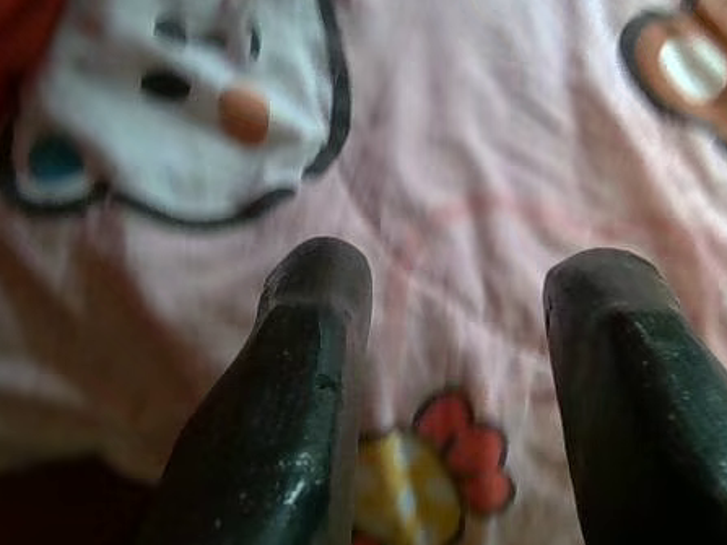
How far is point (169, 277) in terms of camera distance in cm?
29.4

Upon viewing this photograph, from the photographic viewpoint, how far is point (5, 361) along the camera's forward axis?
0.31m

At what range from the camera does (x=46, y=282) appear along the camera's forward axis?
302 mm

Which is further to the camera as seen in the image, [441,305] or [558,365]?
[441,305]

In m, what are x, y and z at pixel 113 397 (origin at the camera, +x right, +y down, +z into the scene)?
(-0.115, 0.058, 0.313)

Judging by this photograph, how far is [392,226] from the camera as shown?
0.30 metres

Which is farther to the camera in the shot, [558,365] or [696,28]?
[696,28]

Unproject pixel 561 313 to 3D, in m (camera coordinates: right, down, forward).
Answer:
(0.028, 0.006, 0.090)

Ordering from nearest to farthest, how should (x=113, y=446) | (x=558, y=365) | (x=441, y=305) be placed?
(x=558, y=365)
(x=441, y=305)
(x=113, y=446)

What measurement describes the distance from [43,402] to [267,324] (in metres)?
0.28

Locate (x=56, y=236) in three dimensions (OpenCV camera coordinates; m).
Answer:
(-0.136, -0.016, 0.300)

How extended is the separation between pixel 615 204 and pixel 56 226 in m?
0.26

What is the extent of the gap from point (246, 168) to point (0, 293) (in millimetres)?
124

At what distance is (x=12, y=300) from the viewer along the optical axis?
0.31m

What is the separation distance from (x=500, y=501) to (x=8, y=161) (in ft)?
0.87

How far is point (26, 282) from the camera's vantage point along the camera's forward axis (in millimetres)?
305

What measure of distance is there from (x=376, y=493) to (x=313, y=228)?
0.401ft

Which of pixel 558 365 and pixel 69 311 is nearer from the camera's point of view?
pixel 558 365

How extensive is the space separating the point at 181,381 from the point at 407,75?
0.19 metres

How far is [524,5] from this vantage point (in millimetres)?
364

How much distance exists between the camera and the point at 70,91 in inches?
12.10

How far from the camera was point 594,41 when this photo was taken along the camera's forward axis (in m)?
0.36

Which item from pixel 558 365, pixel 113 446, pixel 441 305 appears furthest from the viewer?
pixel 113 446
